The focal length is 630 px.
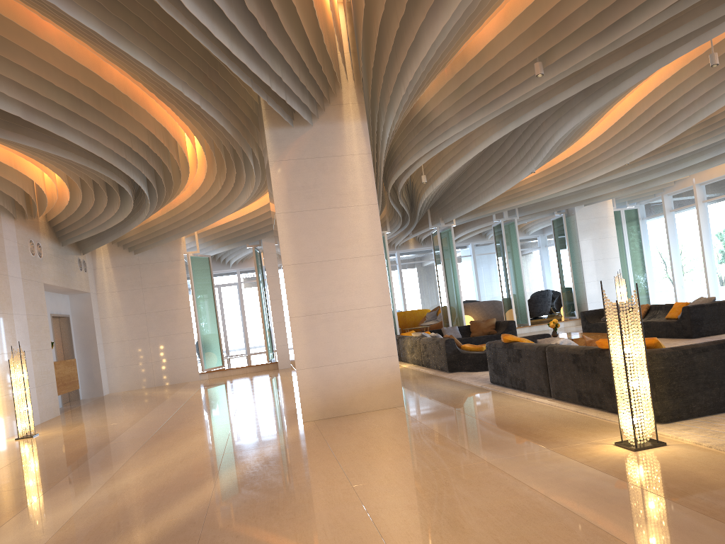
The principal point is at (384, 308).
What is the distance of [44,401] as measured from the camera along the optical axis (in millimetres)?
11524

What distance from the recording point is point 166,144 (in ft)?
28.5

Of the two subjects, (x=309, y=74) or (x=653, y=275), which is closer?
(x=309, y=74)

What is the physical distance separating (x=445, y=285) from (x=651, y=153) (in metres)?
6.82

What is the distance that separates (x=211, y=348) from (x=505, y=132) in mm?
11063

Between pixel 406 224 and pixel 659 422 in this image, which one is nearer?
pixel 659 422

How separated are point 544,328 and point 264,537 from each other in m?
16.1

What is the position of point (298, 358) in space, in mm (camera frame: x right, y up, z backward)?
(-1020, -592, -7462)

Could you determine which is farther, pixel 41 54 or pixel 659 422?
pixel 41 54

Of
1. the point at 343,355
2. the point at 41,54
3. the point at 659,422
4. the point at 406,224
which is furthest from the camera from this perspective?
the point at 406,224

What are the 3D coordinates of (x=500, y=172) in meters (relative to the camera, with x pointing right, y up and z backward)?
(2.46, 2.88, -13.32)

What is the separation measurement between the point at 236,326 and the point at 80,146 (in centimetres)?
1731

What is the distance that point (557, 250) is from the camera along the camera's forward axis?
19.7 metres

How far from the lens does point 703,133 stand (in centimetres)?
1169

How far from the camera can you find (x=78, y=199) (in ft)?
37.9

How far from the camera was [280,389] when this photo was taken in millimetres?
11543

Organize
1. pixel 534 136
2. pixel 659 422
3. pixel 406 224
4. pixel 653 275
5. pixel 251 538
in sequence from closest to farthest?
pixel 251 538 < pixel 659 422 < pixel 534 136 < pixel 406 224 < pixel 653 275

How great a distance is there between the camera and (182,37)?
5.64 meters

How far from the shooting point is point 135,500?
15.7ft

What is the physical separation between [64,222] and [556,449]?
1173 centimetres

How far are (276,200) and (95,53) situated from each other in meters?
2.37

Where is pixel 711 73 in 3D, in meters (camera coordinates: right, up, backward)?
(4.39, 3.15, -8.41)

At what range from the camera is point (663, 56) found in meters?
6.98
